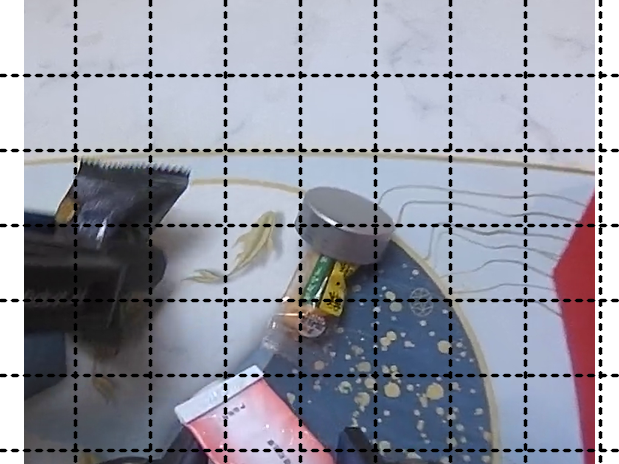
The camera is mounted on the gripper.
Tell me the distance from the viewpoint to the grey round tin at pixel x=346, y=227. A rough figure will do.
The grey round tin at pixel x=346, y=227 sits about 22 cm away.
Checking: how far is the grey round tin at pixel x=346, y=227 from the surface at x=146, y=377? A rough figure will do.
Around 10 cm.
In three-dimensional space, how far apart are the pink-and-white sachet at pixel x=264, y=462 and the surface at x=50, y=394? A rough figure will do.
Somewhere around 13 cm.
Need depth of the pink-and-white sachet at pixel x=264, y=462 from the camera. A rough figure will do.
Around 12 cm.
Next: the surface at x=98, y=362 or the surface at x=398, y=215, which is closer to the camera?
The surface at x=98, y=362 is nearer the lens.
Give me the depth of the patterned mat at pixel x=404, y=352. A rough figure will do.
Maybe 22 cm.
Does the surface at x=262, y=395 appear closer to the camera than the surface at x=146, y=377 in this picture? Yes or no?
yes
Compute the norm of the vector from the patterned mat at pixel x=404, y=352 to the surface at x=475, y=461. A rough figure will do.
I get 5 cm.
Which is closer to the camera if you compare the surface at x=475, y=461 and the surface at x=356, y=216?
The surface at x=475, y=461 is nearer the lens.
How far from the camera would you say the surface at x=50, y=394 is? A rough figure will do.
21 cm, roughly.
